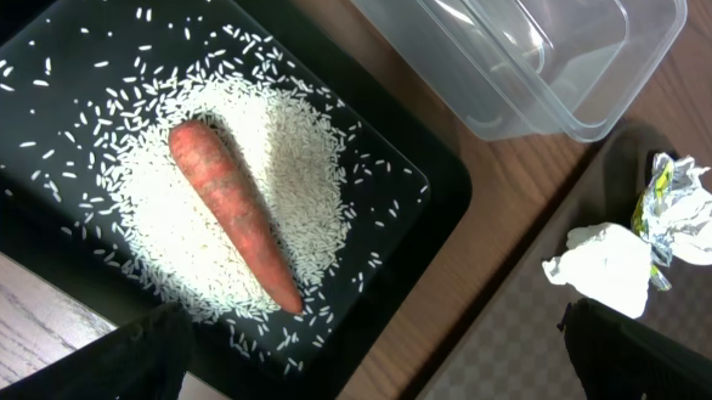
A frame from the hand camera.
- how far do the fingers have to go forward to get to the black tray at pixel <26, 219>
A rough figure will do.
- Roughly 4 in
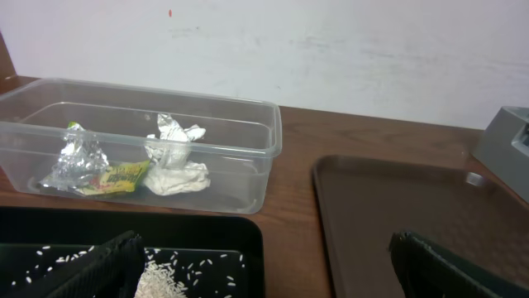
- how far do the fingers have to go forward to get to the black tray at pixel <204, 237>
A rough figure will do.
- Roughly 5 in
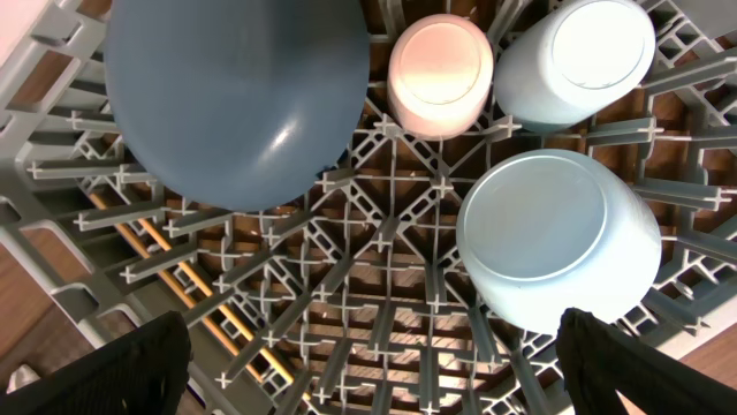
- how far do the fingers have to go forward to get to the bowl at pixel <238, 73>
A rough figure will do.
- Roughly 6 in
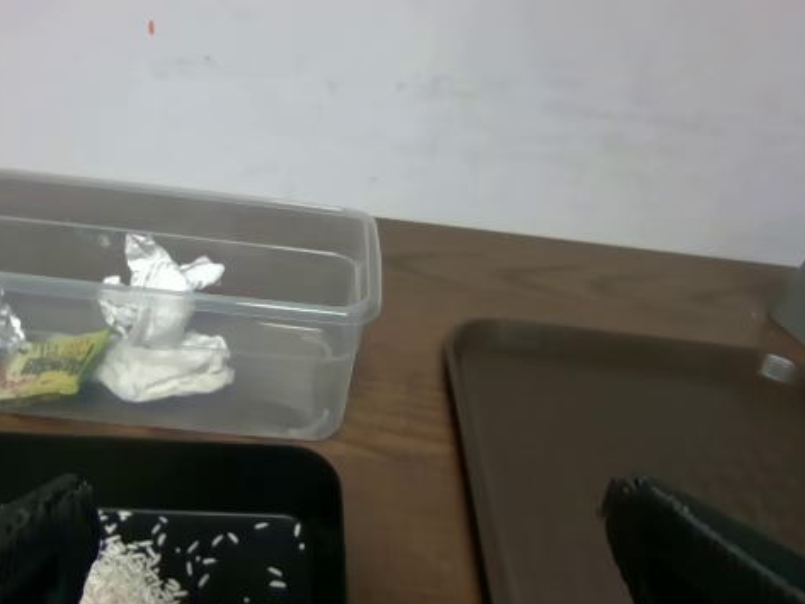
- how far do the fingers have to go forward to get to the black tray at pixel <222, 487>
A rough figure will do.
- Roughly 5 in
